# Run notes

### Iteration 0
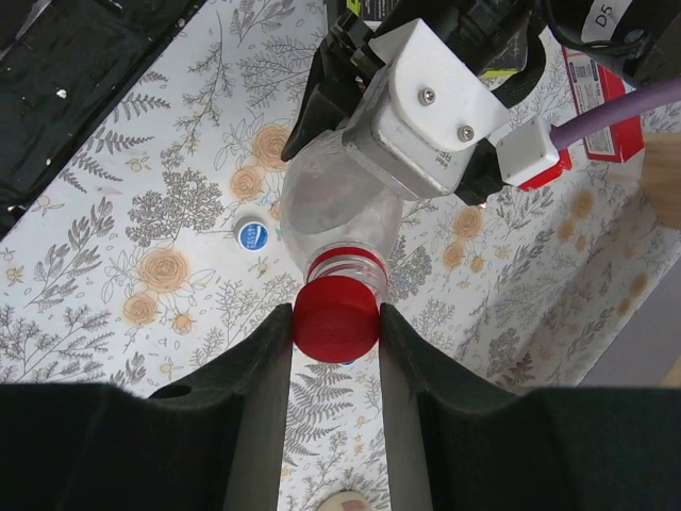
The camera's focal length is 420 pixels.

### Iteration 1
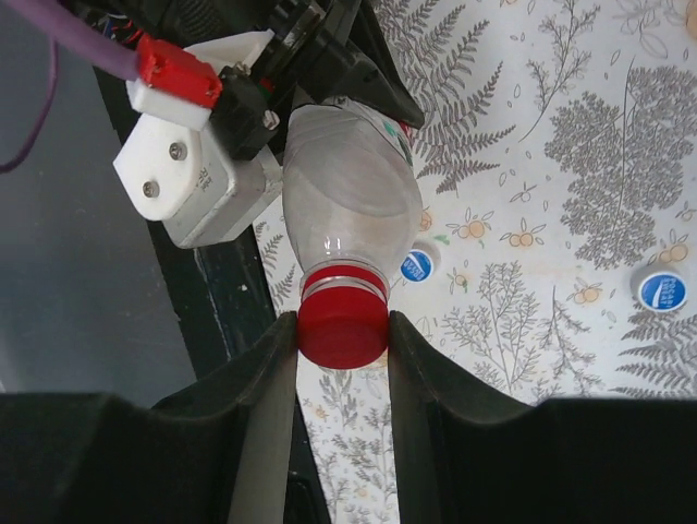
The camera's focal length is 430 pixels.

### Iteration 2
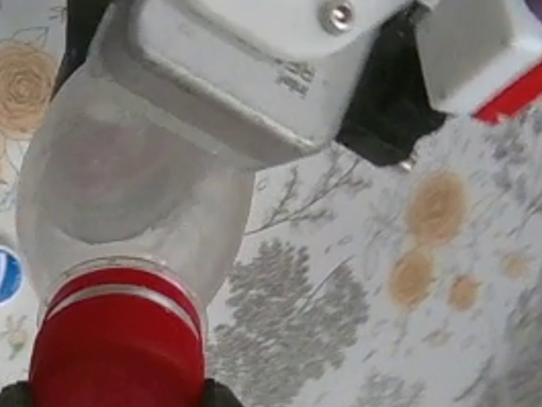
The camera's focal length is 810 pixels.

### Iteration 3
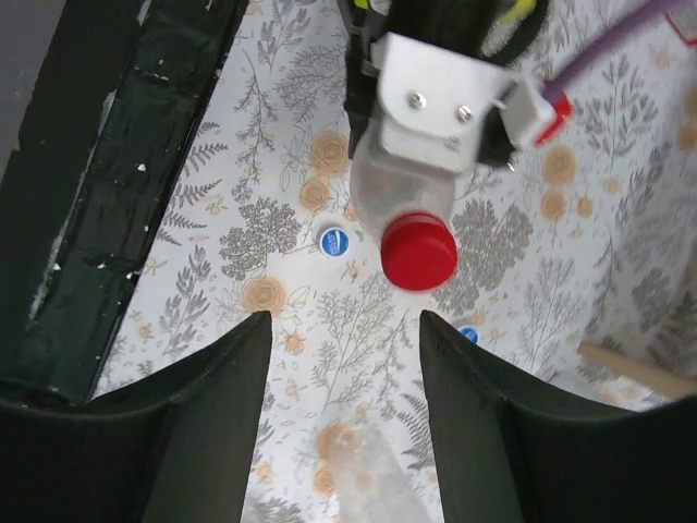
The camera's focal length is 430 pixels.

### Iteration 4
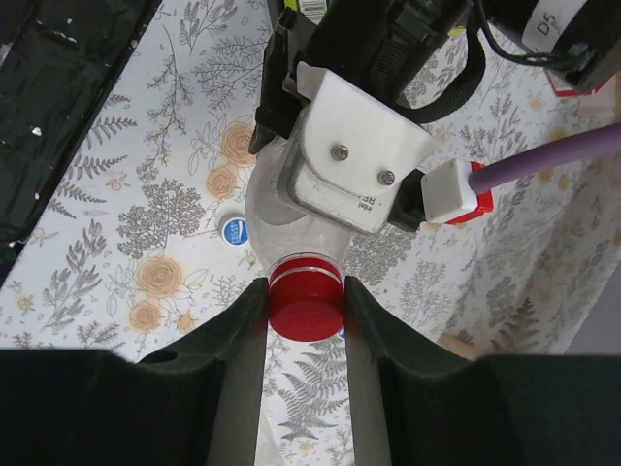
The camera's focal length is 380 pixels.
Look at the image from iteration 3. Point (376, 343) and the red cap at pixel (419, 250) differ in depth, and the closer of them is the red cap at pixel (419, 250).
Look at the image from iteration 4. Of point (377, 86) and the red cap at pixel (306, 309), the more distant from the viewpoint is point (377, 86).
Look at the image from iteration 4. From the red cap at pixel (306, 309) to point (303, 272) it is 1.4cm.
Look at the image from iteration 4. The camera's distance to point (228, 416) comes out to 7.6cm.
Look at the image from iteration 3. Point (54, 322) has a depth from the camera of 37.2cm.
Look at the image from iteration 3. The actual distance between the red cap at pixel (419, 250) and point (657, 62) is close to 44.7cm.
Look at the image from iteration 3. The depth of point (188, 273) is 38.6cm.
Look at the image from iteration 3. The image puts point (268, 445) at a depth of 42.5cm.
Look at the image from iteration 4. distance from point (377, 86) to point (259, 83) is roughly 19.9cm
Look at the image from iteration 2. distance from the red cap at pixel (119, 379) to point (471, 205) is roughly 37.3cm
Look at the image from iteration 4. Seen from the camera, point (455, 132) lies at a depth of 43.4cm.
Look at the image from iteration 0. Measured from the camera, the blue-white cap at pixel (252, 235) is 37.8cm away.
